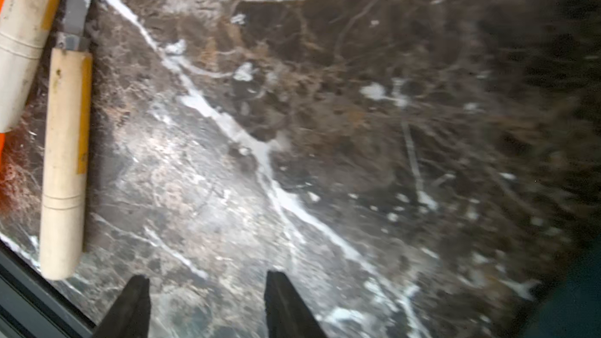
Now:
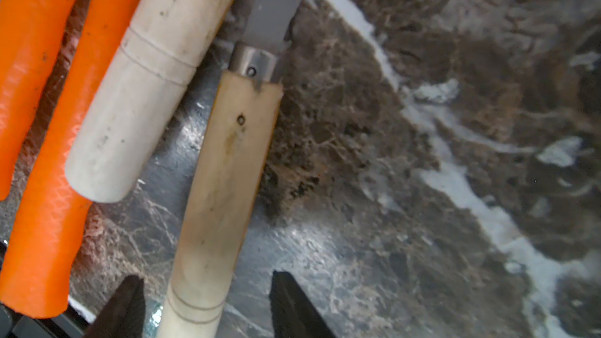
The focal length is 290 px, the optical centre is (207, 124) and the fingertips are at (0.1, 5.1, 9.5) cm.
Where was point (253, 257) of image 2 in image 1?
[104, 174]
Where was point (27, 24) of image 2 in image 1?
out of view
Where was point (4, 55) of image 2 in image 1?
out of view
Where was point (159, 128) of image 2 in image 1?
[18, 83]
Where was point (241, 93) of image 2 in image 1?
[57, 57]
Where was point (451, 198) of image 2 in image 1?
[200, 111]
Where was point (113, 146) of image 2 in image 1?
out of view
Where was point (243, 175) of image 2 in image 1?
[65, 105]
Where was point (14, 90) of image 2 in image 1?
out of view
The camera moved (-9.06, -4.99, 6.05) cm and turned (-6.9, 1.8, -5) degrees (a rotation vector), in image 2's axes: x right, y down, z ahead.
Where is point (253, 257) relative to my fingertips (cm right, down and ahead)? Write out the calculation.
In image 1: (104, 174)
Lens distortion: small
Corrected for the turn = (104, 174) rotated by (6.9, -1.8, 5) degrees = (92, 130)
Parallax in x = 92 - 253 = -161 px
Pixels from centre = 92 - 207 = -115 px
Depth = (focal length * move right - pixels from centre * move ahead) / parallax = (290 * (-9.06) - (-115) * 6.05) / (-161) = (-2627.4 - (-695.75)) / (-161) = -1931.65 / (-161) = 12.0 cm
Right of the camera ~ 1.9 cm
Down from the camera ~ 5.1 cm
Offset = (right, down, depth) - fingertips = (1.9, 5.1, 12.0) - (0.1, 5.1, 9.5) = (1.8, 0.0, 2.5) cm
Between the fingers? no
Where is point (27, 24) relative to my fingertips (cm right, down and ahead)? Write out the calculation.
In image 1: out of view, so can't triangulate
Depth ~ 9.8 cm
Right of the camera ~ -6.1 cm
Down from the camera ~ -3.2 cm
Offset = (right, down, depth) - fingertips = (-6.1, -3.2, 9.8) - (0.1, 5.1, 9.5) = (-6.2, -8.3, 0.3) cm
Between the fingers? no
